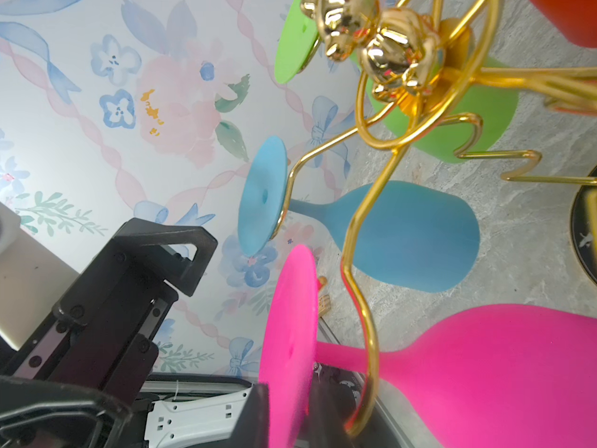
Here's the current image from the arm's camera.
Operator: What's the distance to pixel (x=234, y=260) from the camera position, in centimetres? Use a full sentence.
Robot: The depth of pixel (x=234, y=260) is 70.7 centimetres.
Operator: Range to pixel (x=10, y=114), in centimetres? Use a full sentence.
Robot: Pixel (x=10, y=114) sits 47.7 centimetres from the camera.
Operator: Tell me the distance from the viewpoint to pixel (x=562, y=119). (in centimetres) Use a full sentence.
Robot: Seen from the camera, pixel (x=562, y=119) lies at a depth of 34.1 centimetres.
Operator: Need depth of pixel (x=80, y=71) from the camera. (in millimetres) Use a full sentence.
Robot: From where the picture was taken, pixel (x=80, y=71) is about 497 millimetres away.
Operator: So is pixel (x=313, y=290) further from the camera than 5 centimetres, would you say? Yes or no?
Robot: Yes
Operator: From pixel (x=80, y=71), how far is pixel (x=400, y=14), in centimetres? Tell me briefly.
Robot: Straight-line distance, pixel (x=80, y=71) to pixel (x=400, y=14): 57.4 centimetres.
